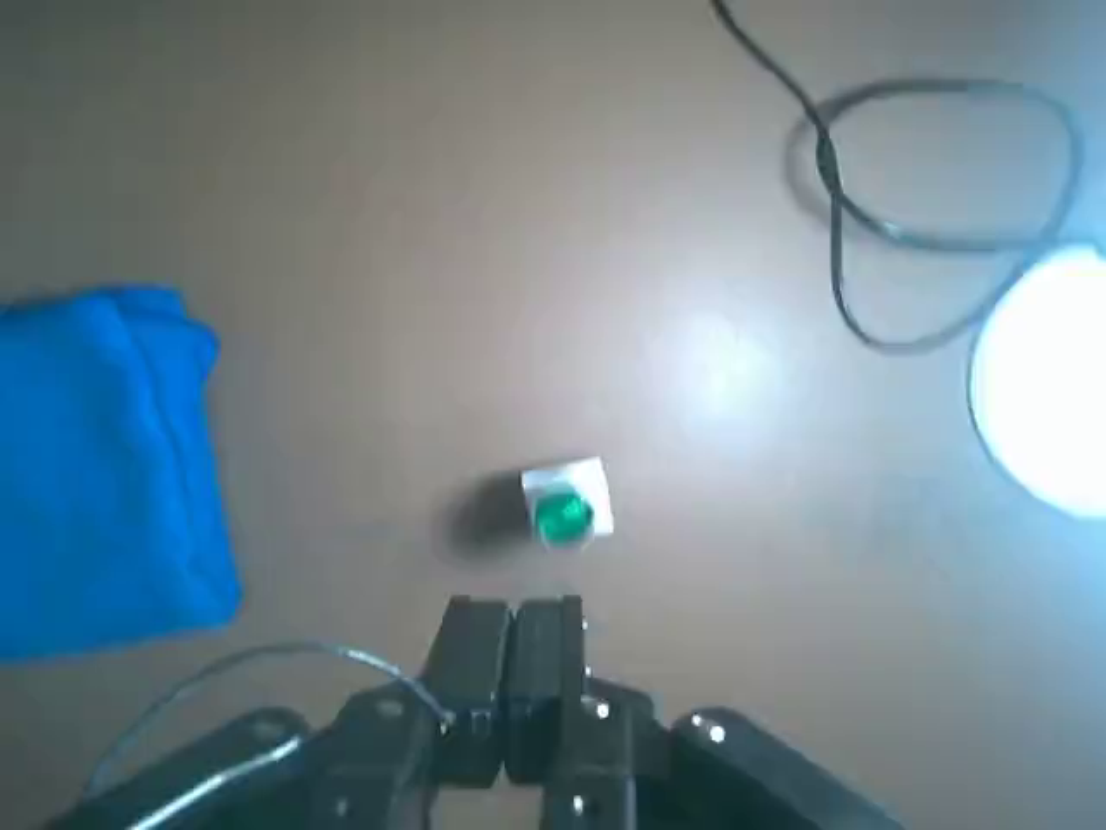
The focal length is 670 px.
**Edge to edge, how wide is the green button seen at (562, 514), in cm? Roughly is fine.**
Roughly 2 cm.

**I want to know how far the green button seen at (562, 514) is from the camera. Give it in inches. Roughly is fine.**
About 10 in from the camera.

